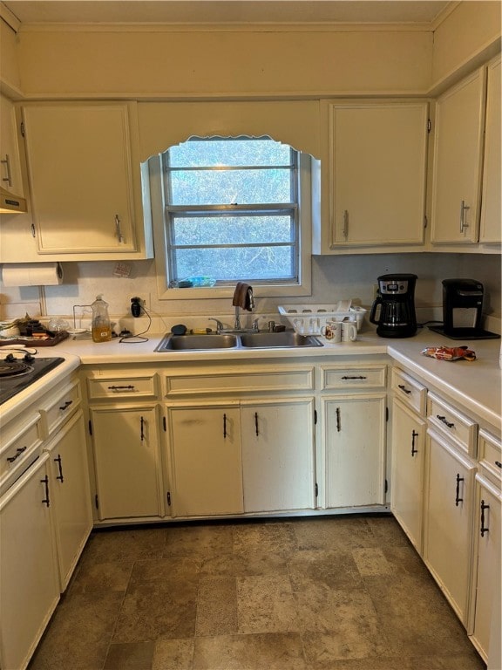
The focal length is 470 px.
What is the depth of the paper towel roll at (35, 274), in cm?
267.2
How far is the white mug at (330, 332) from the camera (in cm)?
247.7
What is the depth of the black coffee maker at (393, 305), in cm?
251.0
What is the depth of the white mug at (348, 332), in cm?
244.5
